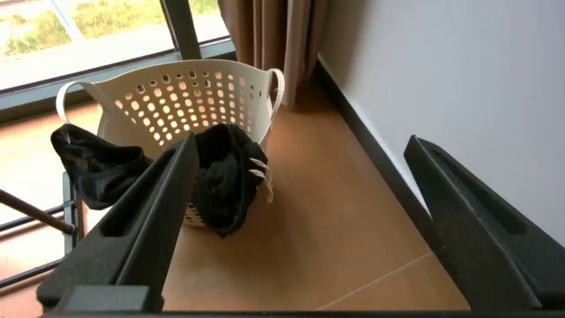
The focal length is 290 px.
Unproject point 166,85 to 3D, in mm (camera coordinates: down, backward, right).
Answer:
(-197, -758, -305)

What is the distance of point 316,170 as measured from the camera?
0.919 meters

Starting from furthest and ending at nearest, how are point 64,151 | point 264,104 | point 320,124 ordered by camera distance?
point 320,124
point 264,104
point 64,151

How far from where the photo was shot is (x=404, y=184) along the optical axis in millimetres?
839

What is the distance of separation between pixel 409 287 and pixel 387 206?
22.8cm

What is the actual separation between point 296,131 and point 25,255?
0.859m

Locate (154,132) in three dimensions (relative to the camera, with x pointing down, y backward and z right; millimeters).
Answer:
(-77, -806, -357)

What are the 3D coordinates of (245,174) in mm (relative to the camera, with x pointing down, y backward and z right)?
(29, -540, -66)

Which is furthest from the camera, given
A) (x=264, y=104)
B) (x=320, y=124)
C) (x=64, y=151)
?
(x=320, y=124)

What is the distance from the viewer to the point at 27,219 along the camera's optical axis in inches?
31.17

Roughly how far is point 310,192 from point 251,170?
375 mm

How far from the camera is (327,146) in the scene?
970 millimetres

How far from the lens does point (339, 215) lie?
33.17 inches

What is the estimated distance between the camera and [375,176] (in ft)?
3.005

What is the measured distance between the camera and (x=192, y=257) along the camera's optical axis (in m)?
0.772

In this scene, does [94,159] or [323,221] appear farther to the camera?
[323,221]

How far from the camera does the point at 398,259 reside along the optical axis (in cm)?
78.0

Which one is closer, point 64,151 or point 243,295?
point 64,151

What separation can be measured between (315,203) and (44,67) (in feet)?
4.264

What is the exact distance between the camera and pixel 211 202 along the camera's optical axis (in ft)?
1.827

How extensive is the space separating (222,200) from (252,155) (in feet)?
0.337

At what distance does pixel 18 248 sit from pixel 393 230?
1.035 meters
